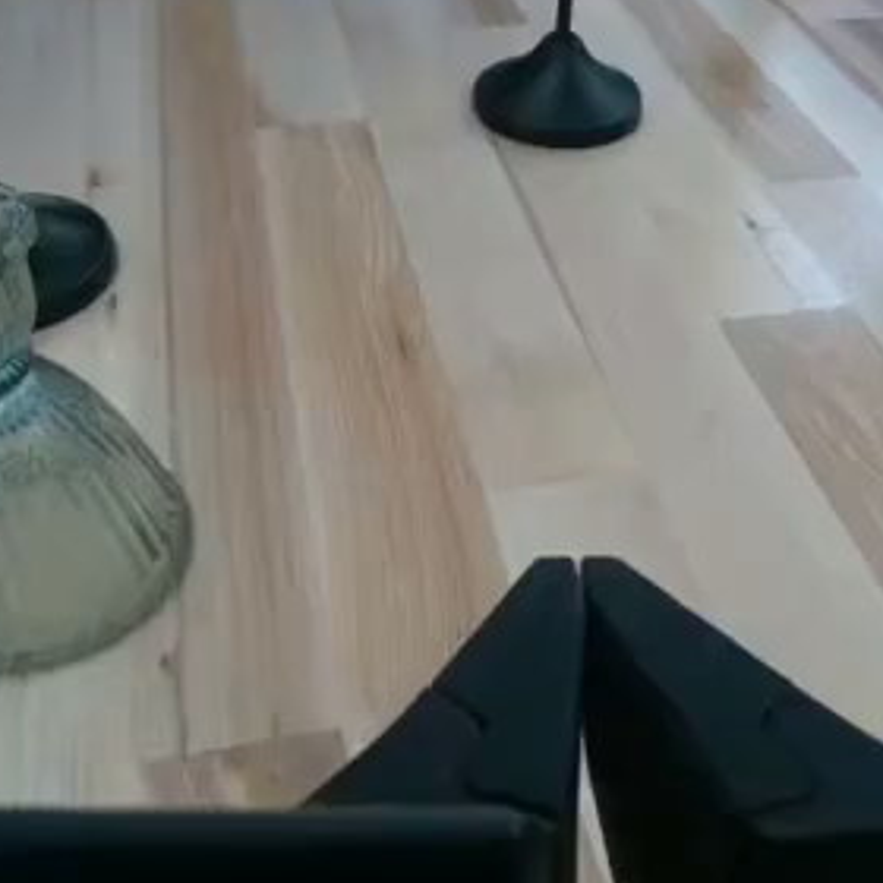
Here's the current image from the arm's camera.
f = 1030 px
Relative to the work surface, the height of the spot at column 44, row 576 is 21 millimeters.
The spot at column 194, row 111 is 0 millimeters above the work surface.
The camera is 198 millimeters above the work surface.
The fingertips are 108 millimeters off the work surface.
